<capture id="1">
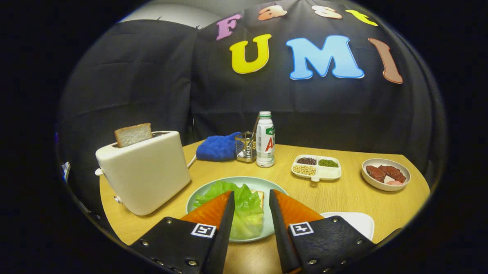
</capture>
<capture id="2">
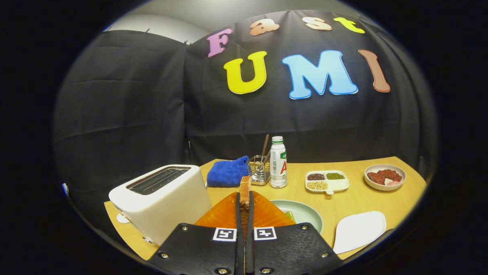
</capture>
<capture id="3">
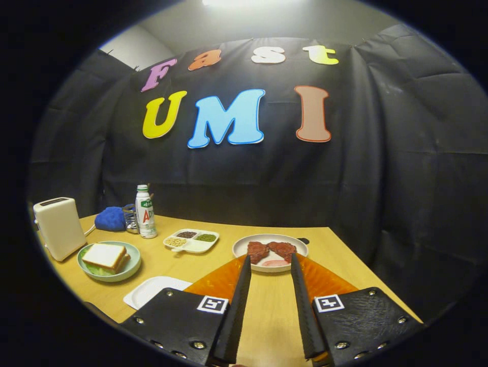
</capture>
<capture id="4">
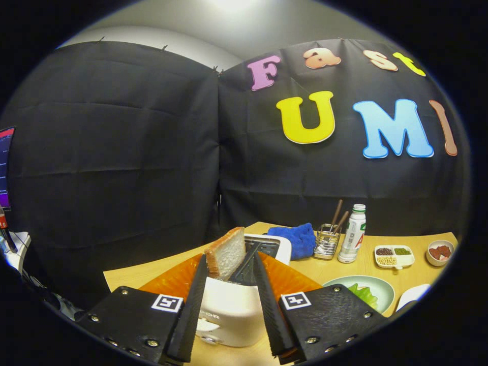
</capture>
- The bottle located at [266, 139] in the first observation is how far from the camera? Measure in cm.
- about 41.8 cm
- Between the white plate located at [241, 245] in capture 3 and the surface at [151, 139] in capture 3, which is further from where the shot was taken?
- the surface at [151, 139] in capture 3
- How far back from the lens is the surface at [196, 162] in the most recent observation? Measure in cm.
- about 95.2 cm
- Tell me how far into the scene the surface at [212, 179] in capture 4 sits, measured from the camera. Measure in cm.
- about 105.5 cm
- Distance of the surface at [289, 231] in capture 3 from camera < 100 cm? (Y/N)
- Y
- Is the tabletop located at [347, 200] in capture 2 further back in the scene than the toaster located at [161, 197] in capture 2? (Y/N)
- Y
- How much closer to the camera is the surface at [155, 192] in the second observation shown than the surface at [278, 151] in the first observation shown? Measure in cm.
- 42.9 cm
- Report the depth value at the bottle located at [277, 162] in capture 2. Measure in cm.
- about 41.5 cm
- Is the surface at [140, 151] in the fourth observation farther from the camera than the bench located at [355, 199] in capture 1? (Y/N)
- Y
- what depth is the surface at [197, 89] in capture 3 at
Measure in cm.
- about 73.4 cm
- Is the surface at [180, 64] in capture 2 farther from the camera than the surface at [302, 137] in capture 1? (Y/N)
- Y
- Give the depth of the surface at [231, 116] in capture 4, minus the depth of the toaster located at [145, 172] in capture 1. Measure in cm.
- 83.9 cm
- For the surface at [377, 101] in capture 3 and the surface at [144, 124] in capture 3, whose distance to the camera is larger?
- the surface at [144, 124] in capture 3
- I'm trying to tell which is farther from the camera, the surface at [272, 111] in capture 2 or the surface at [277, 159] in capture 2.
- the surface at [272, 111] in capture 2
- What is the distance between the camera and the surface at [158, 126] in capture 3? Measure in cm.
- about 78.6 cm
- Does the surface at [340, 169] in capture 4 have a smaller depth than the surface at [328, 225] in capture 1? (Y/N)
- N
